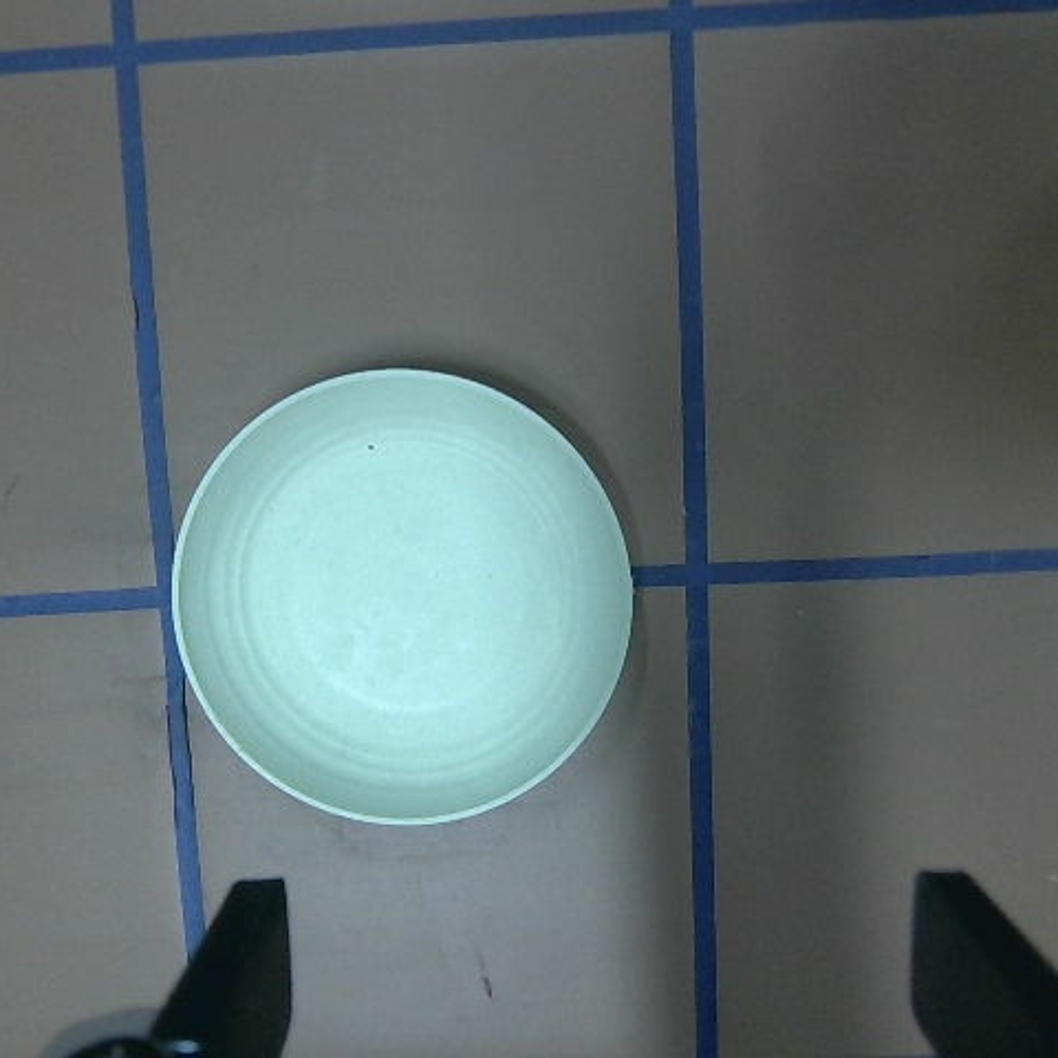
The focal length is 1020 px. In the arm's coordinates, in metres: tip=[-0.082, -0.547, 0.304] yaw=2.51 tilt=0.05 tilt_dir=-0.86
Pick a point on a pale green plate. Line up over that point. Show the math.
Pale green plate: at (406, 631)
Going straight down, the gripper lands at: (576, 597)
Gap right in the picture ≈ -0.078 m
Gap up in the picture ≈ -0.016 m
Picture right, in the arm's axes = (cos(yaw), sin(yaw)) = (cos(2.51), sin(2.51)) = (-0.807, 0.590)
Picture up, in the arm's axes = (-sin(yaw), cos(yaw)) = (-0.590, -0.807)
Move = gap right * picture right + gap up * picture up = -0.078 * (-0.807, 0.590) + (-0.016) * (-0.590, -0.807) = (0.072, -0.033) m
Goal = tip + move = (-0.082, -0.547) + (0.072, -0.033) = (-0.010, -0.580) m
Distance to move = sqrt(0.072^2 + (-0.033)^2) = 0.079 m
Lined up before the move (within 0.02 m)? 0.079 >= 0.02, so no
